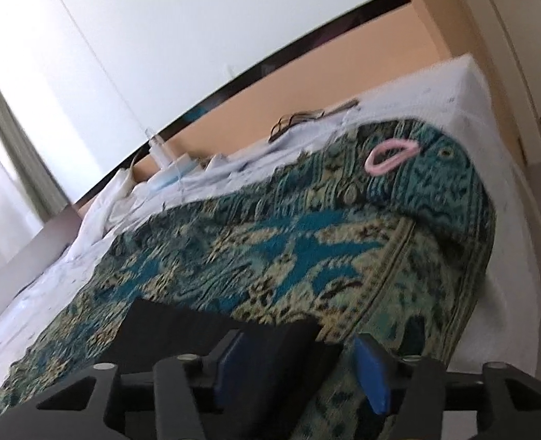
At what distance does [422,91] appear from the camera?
45.0 cm

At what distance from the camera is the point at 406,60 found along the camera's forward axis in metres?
0.575

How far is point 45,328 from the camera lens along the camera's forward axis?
1.938 feet

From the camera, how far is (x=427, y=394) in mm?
71

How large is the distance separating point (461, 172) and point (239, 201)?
22.5cm

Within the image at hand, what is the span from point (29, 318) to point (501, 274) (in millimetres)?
946

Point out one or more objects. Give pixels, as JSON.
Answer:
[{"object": "bed", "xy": [502, 237]}]

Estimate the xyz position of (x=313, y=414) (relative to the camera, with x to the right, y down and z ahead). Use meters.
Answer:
(0.017, 0.078, 0.143)

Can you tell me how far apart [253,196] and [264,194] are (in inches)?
0.88

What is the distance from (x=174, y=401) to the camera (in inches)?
2.85

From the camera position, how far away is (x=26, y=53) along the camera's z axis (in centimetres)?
111.7

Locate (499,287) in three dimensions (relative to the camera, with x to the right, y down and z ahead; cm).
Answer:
(16.9, 4.8, 24.9)

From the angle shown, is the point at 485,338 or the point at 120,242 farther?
the point at 120,242

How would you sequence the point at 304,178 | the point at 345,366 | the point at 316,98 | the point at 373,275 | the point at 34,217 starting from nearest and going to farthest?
the point at 345,366
the point at 373,275
the point at 304,178
the point at 316,98
the point at 34,217

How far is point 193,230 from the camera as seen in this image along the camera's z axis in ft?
1.287

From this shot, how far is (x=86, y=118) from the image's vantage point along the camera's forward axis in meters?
1.126

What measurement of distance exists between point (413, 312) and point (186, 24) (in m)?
0.768

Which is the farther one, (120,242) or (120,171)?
(120,171)
